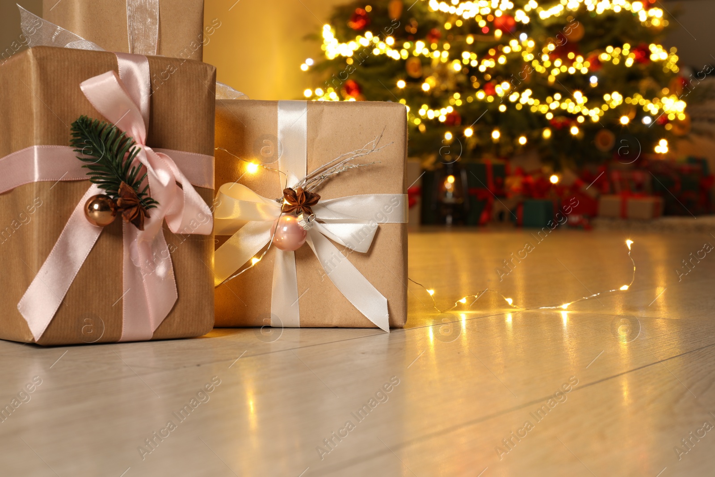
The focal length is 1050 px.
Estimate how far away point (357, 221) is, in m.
0.910
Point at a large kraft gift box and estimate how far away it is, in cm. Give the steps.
Pixel: (322, 149)
Edge pixels: (314, 101), (322, 325)
Size in pixels = √((322 - 314)² + (325 - 101)²) = 224 px
Physical size ≈ 19.5 cm
Depth = focal length × physical size / size in pixels = 1050 × 19.5 / 224 = 91.4 cm
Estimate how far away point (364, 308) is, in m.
0.909
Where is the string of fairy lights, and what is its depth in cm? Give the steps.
Pixel: (511, 301)
Edge pixels: (433, 303), (635, 280)
Size in pixels = √((635 - 433)² + (303 - 280)²) = 203 px
Physical size ≈ 20.7 cm
Depth = focal length × physical size / size in pixels = 1050 × 20.7 / 203 = 107.1 cm
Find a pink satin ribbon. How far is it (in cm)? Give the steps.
Pixel: (137, 242)
Edge pixels: (120, 339), (135, 56)
Size in pixels = √((135 - 120)² + (339 - 56)²) = 283 px
Physical size ≈ 22.5 cm
Depth = focal length × physical size / size in pixels = 1050 × 22.5 / 283 = 83.5 cm
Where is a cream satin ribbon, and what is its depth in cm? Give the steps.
Pixel: (330, 223)
Edge pixels: (235, 182), (388, 330)
Size in pixels = √((388 - 235)² + (330 - 182)²) = 213 px
Physical size ≈ 18.4 cm
Depth = focal length × physical size / size in pixels = 1050 × 18.4 / 213 = 90.7 cm
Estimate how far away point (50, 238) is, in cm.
80.8
